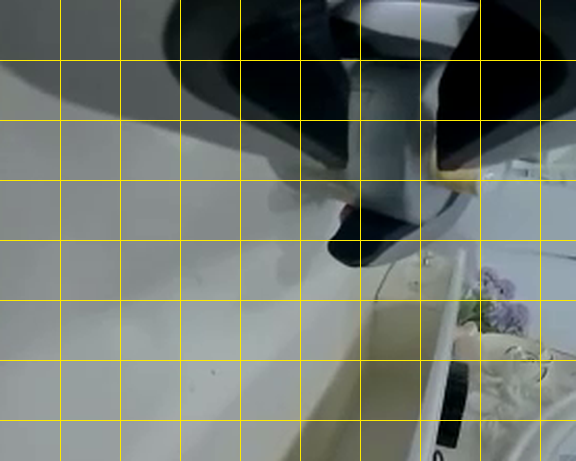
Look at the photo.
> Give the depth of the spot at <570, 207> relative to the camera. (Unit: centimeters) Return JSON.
{"answer_cm": 81.0}
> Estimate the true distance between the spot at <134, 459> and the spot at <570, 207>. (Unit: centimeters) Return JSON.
{"answer_cm": 124.2}
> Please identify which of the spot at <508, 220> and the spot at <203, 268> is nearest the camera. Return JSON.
{"answer": "spot at <203, 268>"}
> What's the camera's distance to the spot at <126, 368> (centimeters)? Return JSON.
{"answer_cm": 9.6}
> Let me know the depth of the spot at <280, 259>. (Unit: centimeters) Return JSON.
{"answer_cm": 17.2}
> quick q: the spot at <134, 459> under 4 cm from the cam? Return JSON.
{"answer": false}
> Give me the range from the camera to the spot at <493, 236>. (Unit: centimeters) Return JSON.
{"answer_cm": 97.5}
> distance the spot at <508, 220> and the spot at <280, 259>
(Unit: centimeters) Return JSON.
{"answer_cm": 107.9}
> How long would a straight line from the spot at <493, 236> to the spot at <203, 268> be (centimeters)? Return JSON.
{"answer_cm": 113.4}
